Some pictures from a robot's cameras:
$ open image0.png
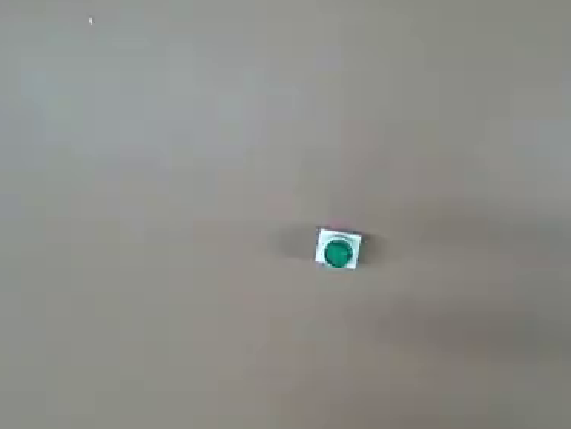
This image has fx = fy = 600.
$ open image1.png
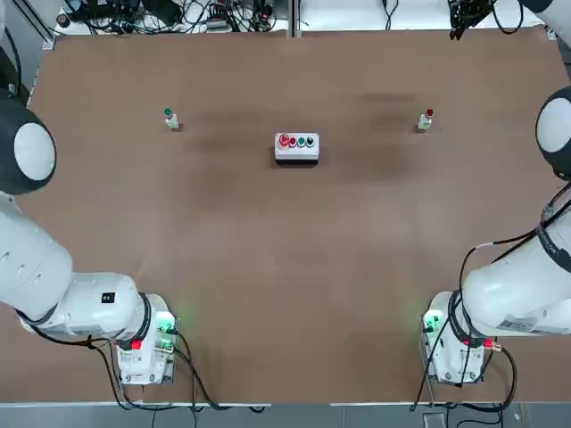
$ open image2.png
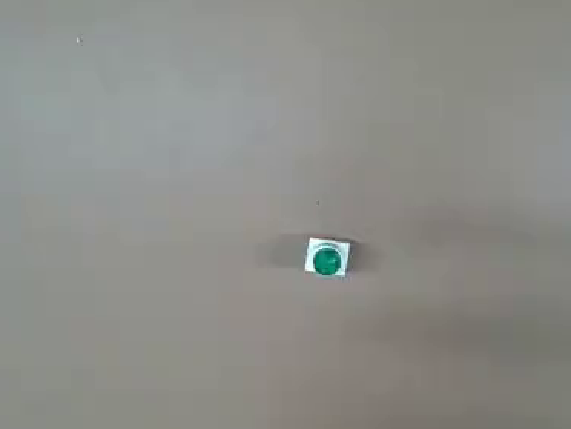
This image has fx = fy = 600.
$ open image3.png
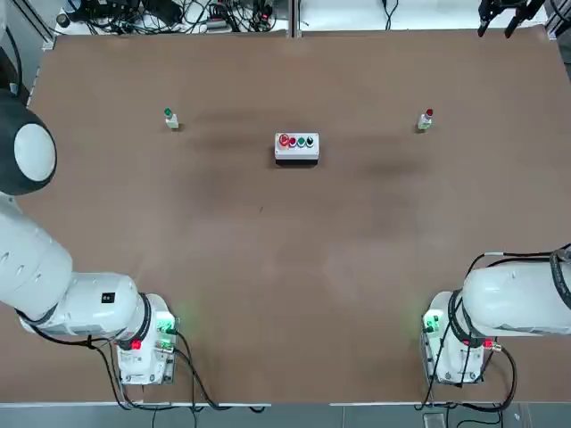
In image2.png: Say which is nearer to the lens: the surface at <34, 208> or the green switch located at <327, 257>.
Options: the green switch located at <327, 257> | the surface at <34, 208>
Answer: the green switch located at <327, 257>
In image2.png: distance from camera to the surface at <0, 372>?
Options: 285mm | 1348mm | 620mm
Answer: 620mm
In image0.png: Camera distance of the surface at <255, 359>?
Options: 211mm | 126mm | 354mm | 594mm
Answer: 594mm
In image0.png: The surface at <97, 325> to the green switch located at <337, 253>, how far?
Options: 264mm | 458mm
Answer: 264mm
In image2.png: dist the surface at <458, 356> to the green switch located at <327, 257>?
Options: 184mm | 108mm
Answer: 184mm
